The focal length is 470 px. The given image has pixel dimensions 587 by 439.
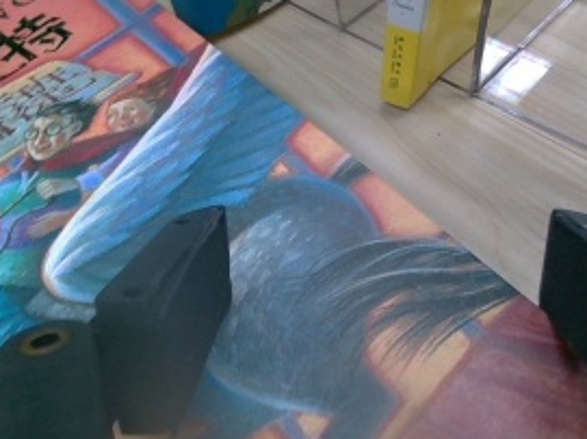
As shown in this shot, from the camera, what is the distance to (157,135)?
4.80 inches

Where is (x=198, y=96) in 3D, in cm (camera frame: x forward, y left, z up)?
(12.9, 2.5, 3.3)

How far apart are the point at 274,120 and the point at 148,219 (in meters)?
0.038

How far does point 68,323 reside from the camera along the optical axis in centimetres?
6.4

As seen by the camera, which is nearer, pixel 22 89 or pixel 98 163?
pixel 98 163

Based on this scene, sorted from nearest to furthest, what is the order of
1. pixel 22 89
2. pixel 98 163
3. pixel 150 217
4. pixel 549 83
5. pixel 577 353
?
pixel 577 353 < pixel 150 217 < pixel 98 163 < pixel 22 89 < pixel 549 83

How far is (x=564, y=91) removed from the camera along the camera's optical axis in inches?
7.74

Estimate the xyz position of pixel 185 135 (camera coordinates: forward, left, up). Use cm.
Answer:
(12.0, 2.6, 2.1)

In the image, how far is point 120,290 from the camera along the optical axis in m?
0.067

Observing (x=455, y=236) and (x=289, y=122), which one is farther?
(x=455, y=236)

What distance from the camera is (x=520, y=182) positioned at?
6.89 inches

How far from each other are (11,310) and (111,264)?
0.020 metres

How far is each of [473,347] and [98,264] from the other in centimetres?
7.5

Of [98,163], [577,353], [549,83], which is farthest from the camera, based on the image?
[549,83]

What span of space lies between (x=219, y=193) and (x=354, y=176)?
0.102 feet

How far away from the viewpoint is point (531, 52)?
0.699ft

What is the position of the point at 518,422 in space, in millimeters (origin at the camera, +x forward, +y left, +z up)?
(72, -36, -33)

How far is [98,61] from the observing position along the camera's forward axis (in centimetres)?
15.5

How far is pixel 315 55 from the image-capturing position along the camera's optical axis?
9.09 inches

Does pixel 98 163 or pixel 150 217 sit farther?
pixel 98 163

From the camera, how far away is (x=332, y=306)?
0.088 metres

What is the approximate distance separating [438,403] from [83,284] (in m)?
0.071
